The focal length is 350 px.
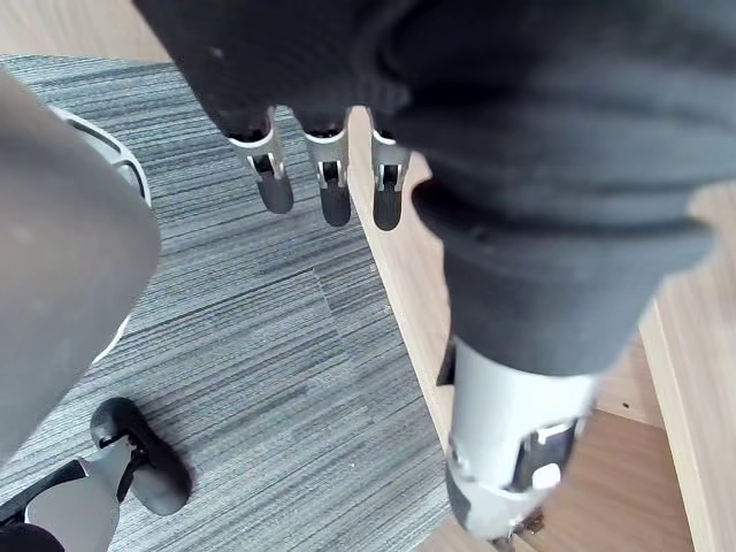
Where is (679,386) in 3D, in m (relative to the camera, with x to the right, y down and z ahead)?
(0.226, 0.076, 0.262)

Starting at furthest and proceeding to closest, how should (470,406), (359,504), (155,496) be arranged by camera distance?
(359,504) > (155,496) > (470,406)

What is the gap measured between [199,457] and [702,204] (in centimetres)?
67.6

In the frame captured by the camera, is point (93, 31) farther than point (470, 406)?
Yes

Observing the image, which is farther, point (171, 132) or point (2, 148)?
point (171, 132)

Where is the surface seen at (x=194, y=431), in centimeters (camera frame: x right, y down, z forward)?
(-28.1, 22.5, 53.7)

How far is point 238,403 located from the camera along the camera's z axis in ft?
1.846

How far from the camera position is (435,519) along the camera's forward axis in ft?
2.279

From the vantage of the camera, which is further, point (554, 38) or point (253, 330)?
point (253, 330)

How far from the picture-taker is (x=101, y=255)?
0.372ft

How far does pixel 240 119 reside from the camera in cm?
9.8

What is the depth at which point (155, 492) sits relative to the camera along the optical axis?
0.494 m

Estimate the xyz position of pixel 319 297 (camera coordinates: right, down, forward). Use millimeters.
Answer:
(-104, 21, 619)

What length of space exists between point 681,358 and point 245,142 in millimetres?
324

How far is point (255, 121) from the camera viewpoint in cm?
10.7

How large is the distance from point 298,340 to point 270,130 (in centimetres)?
51.4

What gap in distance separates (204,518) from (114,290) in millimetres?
574

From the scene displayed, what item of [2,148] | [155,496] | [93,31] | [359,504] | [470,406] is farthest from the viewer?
[359,504]

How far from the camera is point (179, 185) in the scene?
0.539 metres

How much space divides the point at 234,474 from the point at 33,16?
0.638m

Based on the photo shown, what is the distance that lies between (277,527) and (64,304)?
62.3 centimetres

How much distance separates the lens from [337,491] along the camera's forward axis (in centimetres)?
61.9

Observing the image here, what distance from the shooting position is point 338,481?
0.621m
